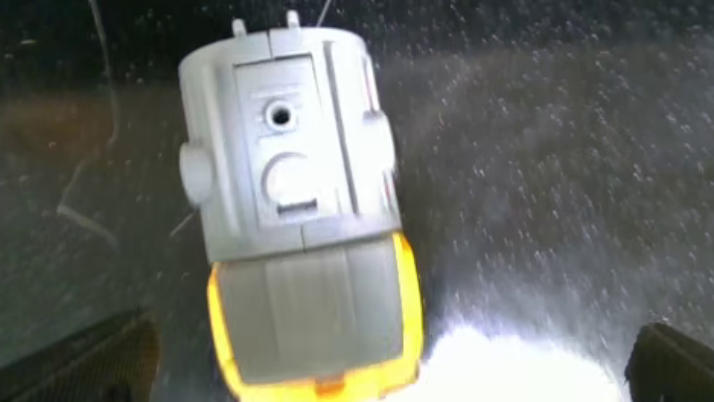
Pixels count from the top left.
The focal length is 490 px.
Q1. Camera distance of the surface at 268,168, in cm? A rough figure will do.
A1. ~11 cm

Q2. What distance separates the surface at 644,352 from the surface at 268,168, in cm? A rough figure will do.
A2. ~8 cm

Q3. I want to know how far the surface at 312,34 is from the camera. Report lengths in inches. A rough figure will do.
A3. ~4 in

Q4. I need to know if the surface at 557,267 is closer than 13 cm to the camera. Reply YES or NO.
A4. NO

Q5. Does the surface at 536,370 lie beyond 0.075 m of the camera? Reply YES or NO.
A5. YES

